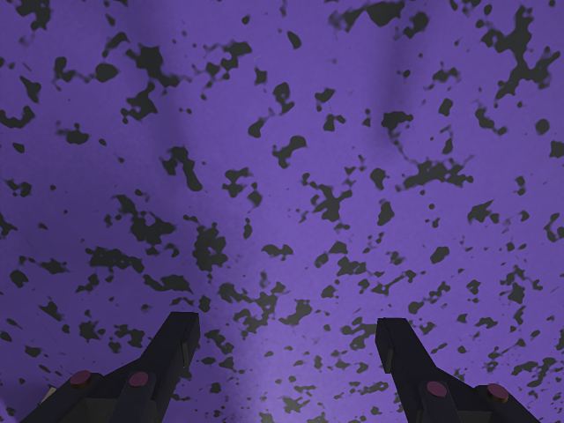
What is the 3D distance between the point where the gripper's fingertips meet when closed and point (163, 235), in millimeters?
60

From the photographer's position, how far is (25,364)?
0.509ft

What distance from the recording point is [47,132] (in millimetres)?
119

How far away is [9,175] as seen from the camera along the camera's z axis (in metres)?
0.12

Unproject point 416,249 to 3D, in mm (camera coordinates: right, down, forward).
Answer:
(56, 16, 143)

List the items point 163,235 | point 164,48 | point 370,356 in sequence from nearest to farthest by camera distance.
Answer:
point 164,48, point 163,235, point 370,356

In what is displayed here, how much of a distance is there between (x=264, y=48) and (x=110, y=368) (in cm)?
15.4

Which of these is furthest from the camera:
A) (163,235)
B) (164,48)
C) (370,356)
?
(370,356)

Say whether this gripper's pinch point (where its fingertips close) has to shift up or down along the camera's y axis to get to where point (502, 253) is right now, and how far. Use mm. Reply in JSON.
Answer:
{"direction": "up", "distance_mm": 22}

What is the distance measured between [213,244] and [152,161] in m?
0.04

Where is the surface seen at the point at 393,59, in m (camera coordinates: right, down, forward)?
(0.038, -0.051, 0.115)

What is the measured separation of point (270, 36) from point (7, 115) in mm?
93

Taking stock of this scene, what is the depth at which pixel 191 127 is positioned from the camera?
120 millimetres

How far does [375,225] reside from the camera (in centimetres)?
13.8

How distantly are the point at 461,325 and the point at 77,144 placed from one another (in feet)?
0.58

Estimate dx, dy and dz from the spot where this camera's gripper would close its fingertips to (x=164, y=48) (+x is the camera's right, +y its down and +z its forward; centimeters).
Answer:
(-4.0, -9.3, -0.8)

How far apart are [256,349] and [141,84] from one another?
120mm

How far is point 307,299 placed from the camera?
149 millimetres

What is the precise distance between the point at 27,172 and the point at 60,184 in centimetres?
1.1

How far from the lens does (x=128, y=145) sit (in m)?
0.12

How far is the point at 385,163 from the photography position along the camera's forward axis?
12.9 centimetres

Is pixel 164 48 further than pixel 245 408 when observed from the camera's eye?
No

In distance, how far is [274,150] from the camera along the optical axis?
125 millimetres

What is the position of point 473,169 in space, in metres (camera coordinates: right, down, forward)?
(0.074, -0.016, 0.131)

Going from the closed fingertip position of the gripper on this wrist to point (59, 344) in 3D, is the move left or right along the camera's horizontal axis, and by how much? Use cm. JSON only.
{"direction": "left", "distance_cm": 10.1}

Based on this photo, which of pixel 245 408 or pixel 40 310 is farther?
pixel 245 408

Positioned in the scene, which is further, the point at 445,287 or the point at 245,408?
the point at 245,408
